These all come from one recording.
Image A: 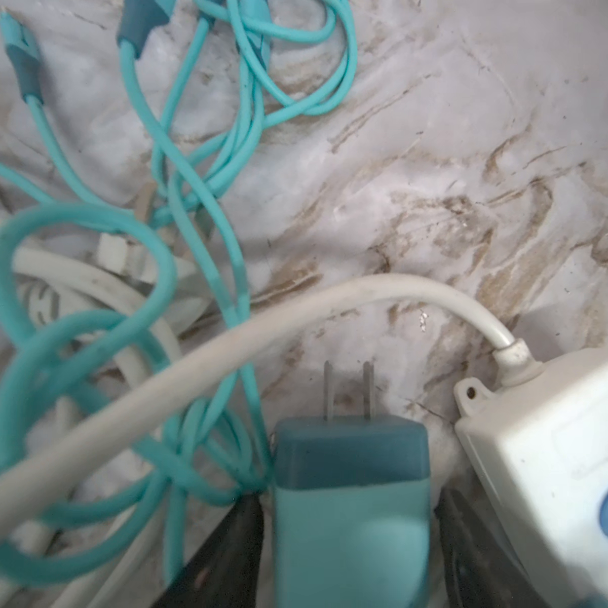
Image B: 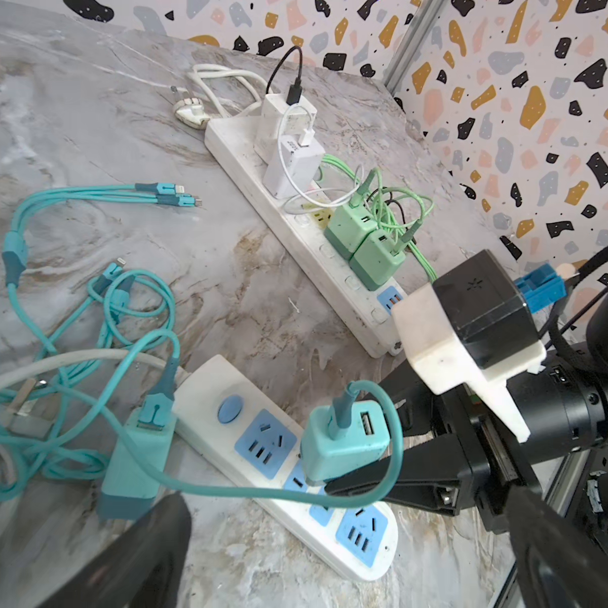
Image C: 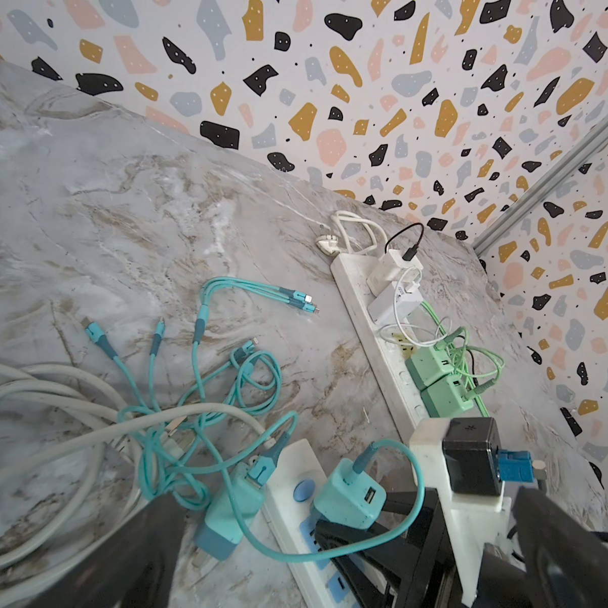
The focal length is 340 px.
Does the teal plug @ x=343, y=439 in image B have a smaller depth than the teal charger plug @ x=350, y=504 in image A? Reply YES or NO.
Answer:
NO
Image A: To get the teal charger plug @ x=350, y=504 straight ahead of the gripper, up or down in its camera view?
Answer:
up
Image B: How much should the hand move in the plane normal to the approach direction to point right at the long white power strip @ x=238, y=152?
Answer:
11.9 cm to the left, 6.9 cm up
